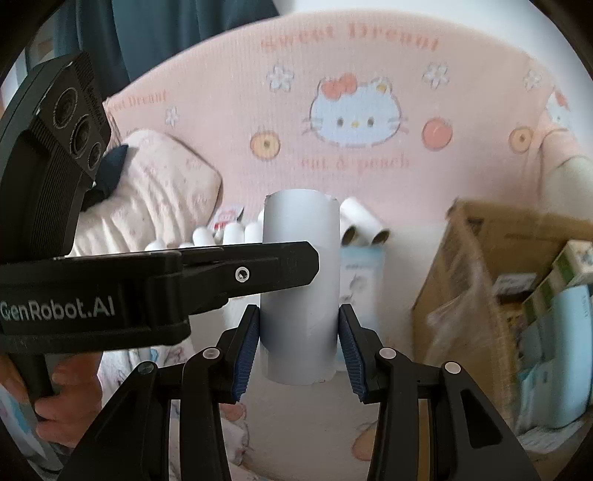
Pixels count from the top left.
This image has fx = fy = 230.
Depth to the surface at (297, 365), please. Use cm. 10.2 centimetres
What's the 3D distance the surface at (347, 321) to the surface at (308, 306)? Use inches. 0.8 inches
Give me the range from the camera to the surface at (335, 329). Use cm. 11.0 centimetres
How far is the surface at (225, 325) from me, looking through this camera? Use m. 0.322 metres
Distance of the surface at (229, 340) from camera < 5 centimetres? no
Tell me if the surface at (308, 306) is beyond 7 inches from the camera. no
